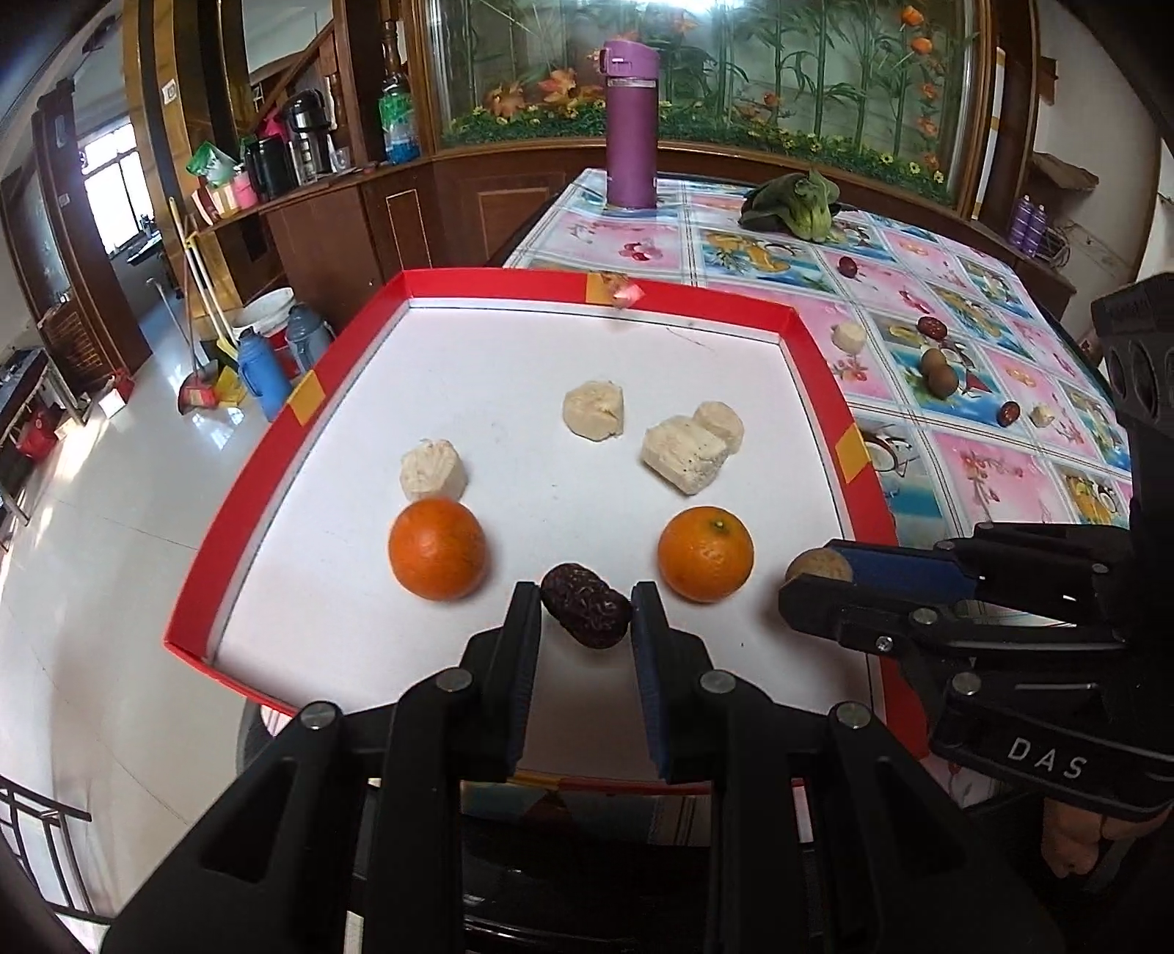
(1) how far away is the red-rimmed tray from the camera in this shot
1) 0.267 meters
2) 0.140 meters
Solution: 1
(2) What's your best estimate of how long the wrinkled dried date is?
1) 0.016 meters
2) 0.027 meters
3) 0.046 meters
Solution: 2
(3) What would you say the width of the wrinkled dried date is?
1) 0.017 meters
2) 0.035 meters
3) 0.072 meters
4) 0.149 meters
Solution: 1
